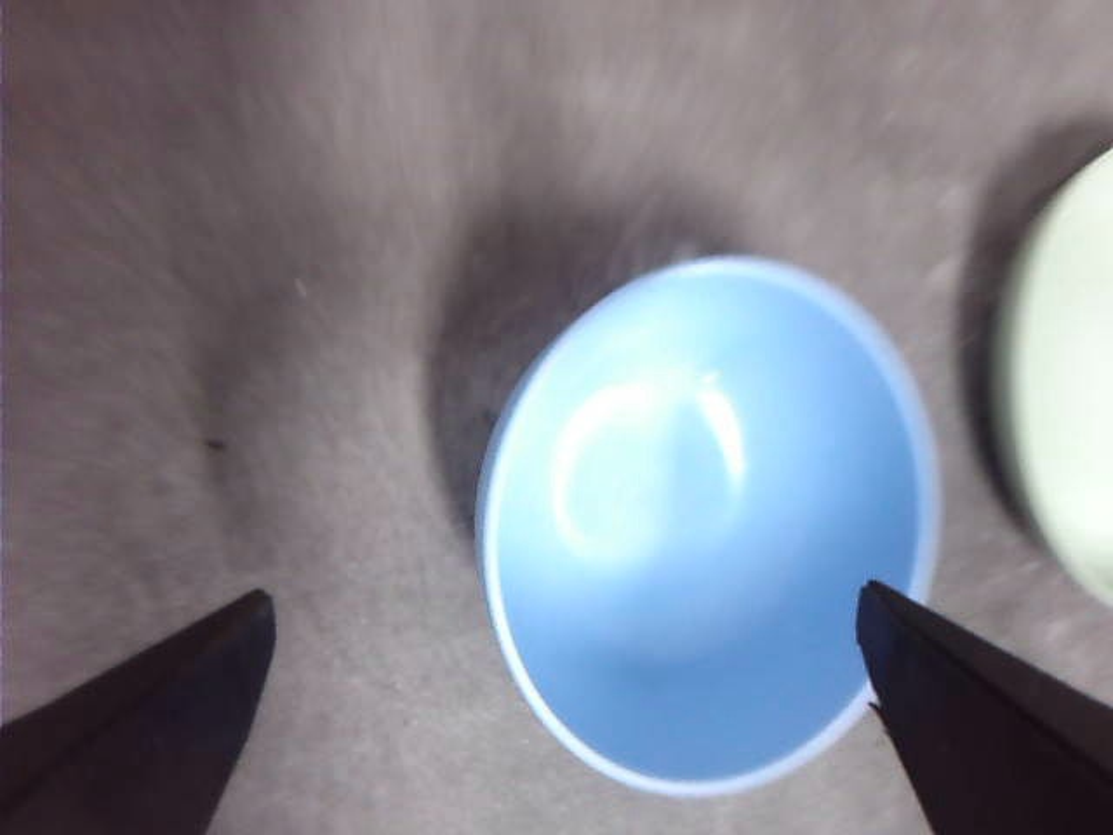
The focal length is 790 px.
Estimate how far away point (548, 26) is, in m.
0.24
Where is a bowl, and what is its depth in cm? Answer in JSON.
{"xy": [708, 461], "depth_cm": 26.1}
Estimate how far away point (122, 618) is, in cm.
19.9
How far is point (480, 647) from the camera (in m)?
0.24
